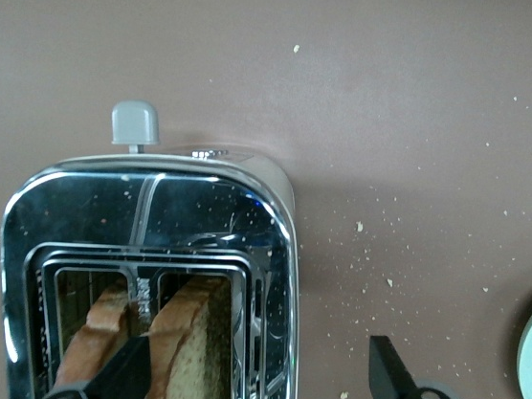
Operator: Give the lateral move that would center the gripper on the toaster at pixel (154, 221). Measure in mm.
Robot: left by 51 mm
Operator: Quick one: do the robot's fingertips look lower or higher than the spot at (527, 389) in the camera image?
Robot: higher
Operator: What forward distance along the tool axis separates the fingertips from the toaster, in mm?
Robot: around 16 mm
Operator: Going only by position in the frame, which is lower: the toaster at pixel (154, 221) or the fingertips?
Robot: the fingertips
